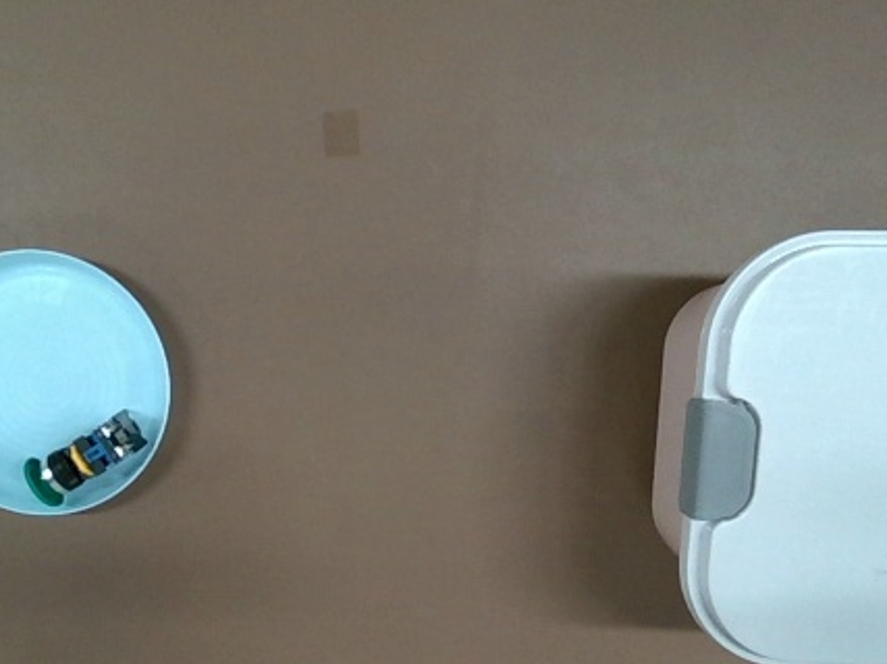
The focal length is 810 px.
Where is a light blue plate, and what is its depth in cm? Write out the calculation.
Location: (30, 349)
Endpoints: (37, 250), (37, 513)
Size in pixels = 513 − 250 = 263 px
Physical size ≈ 18.4 cm
Depth = focal length × physical size / size in pixels = 810 × 18.4 / 263 = 56.7 cm
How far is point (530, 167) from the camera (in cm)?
54.6
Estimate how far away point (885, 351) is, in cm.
41.2
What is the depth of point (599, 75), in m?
0.536
